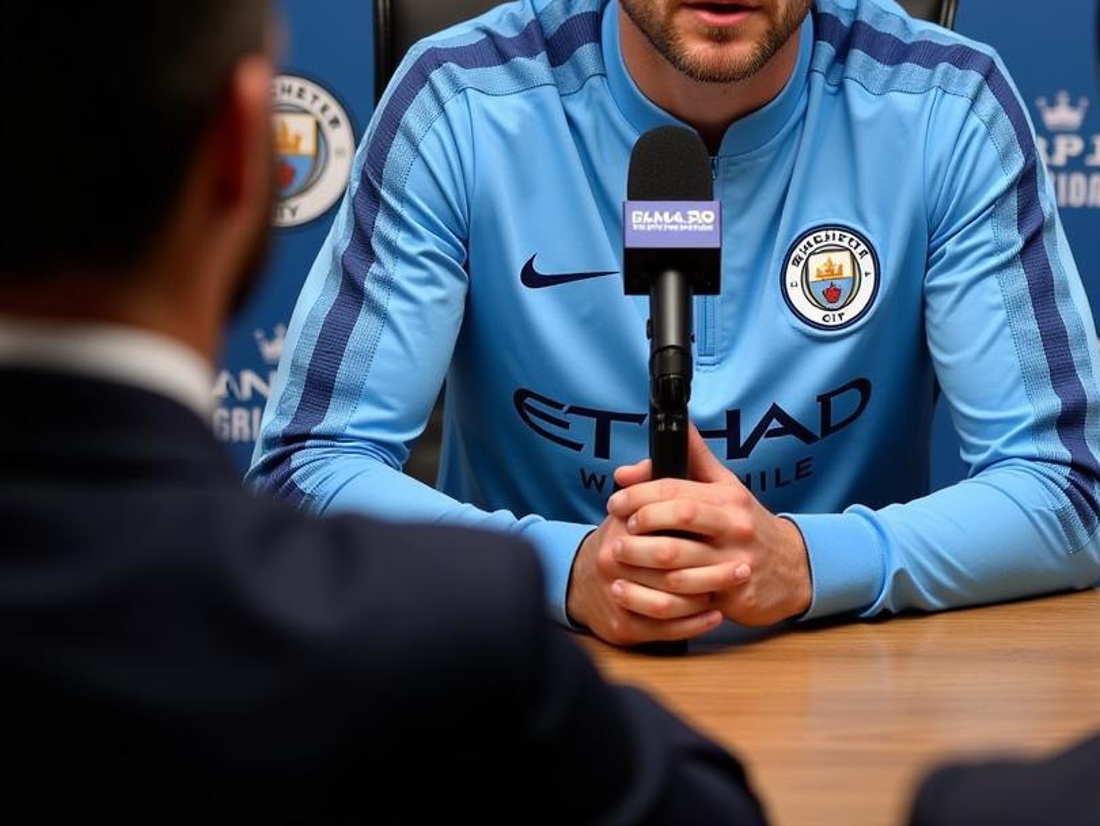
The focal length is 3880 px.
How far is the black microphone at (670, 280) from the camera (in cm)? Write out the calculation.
Opposite edges: (672, 125), (672, 477)
Physical span parallel to the image plane ≈ 24.6 cm
Apparent span = 477 - 125 = 352 px
Distance from the camera = focal length × physical span / apparent span = 3880 × 24.6 / 352 = 271.2 cm
